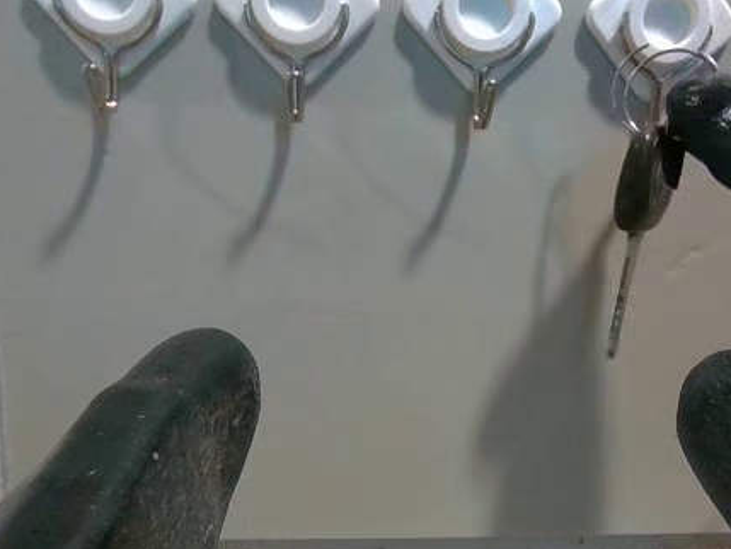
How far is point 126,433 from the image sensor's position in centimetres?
6.9

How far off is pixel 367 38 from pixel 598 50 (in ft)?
0.255

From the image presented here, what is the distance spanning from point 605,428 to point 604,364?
0.026m

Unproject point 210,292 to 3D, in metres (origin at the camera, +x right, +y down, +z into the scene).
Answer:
(-0.054, 0.007, 0.247)

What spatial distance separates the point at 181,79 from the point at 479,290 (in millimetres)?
122

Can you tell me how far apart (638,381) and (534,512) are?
6.5 cm

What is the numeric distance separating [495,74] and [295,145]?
0.233 feet

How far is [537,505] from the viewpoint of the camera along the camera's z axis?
0.261 metres

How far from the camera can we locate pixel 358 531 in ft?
0.864

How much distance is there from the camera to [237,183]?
0.788 feet

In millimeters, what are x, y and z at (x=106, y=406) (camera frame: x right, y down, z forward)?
(-27, 14, 75)

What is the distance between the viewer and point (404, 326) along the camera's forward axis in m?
0.249

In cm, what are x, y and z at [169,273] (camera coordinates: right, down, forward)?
(-6.8, 0.0, 24.6)

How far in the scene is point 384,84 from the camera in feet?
0.765

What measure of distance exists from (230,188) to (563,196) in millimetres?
115

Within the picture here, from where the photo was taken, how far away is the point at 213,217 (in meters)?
0.243

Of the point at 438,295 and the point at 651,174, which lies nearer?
the point at 651,174

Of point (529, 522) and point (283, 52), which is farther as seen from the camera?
point (529, 522)

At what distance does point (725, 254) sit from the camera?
242 mm

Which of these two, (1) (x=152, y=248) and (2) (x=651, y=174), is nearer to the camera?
(2) (x=651, y=174)

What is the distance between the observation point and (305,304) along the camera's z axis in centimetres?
24.8
